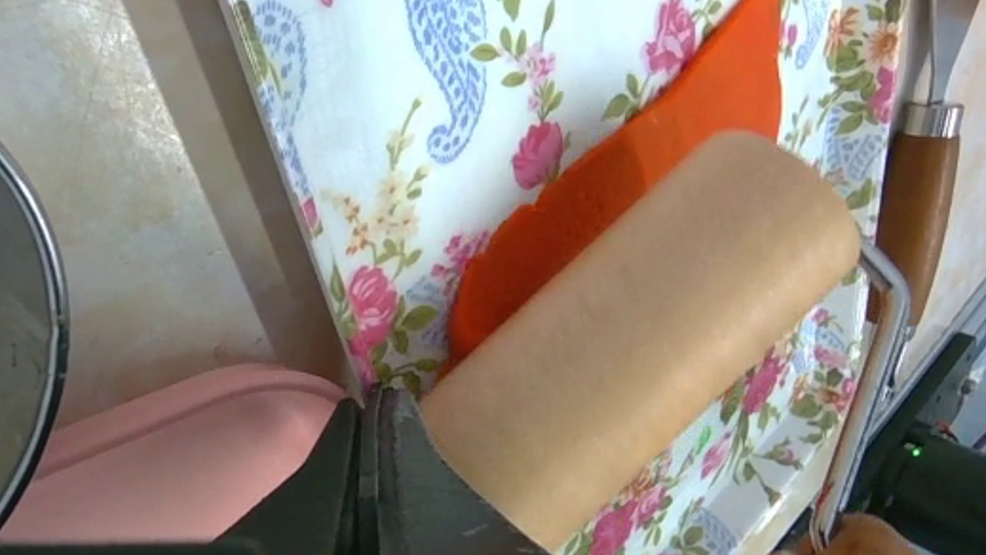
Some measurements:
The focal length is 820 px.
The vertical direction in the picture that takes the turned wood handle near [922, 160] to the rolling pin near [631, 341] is down.
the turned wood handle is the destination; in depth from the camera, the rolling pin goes farther
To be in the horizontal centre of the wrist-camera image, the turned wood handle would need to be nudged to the left.
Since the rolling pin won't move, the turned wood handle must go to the left in the image to meet it.
